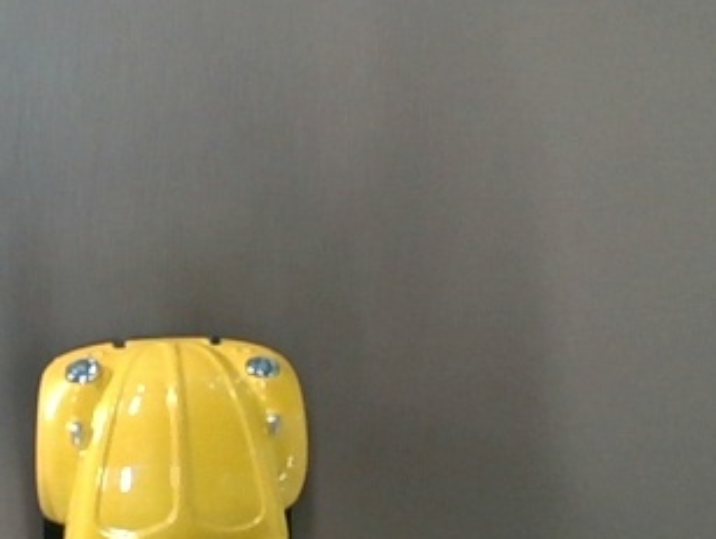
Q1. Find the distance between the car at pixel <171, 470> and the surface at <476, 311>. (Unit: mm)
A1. 72mm.

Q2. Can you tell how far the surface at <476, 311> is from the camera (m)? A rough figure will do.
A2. 0.18m.

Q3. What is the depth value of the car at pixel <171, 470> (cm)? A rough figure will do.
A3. 14cm.

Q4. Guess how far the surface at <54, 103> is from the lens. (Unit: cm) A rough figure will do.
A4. 16cm.

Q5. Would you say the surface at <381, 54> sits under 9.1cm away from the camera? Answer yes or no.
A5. No.

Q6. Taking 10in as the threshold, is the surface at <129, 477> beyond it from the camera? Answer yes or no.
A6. No.

